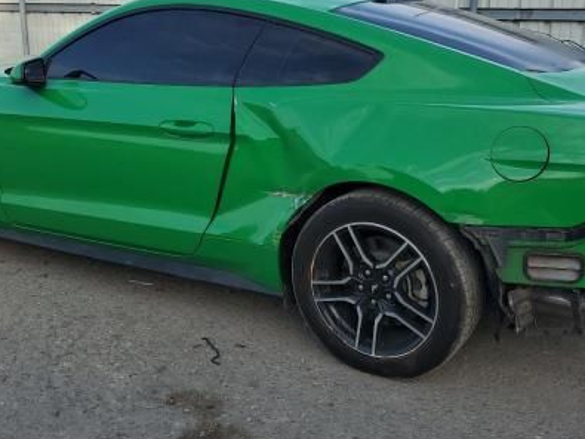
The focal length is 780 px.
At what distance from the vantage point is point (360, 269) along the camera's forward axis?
3.26 m

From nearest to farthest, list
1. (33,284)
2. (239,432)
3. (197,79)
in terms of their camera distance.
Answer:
(239,432), (197,79), (33,284)

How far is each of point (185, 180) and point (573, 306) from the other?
1761 mm

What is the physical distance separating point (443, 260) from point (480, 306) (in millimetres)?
273

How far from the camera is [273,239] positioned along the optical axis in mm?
3423

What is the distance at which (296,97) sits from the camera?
333 centimetres

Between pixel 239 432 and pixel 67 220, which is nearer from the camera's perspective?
pixel 239 432

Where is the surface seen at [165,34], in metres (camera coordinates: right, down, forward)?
(-0.62, -0.90, 3.77)

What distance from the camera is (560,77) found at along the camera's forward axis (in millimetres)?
3076

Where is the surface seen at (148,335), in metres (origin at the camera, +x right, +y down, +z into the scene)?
(-0.68, 0.55, 3.74)

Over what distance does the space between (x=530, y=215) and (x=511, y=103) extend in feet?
1.41

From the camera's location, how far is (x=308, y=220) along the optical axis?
333cm

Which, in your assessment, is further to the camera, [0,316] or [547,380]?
[0,316]

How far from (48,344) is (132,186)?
84 centimetres

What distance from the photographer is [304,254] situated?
3.34 metres

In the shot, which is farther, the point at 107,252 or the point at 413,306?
the point at 107,252

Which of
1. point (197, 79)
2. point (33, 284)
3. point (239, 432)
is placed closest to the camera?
point (239, 432)

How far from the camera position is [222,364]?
137 inches

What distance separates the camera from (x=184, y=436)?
9.58 feet

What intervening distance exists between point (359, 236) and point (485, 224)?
0.54 meters

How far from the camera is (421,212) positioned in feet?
10.0

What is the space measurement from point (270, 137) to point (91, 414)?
4.39 feet

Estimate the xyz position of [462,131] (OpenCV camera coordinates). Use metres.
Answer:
(0.64, -0.33, 2.93)
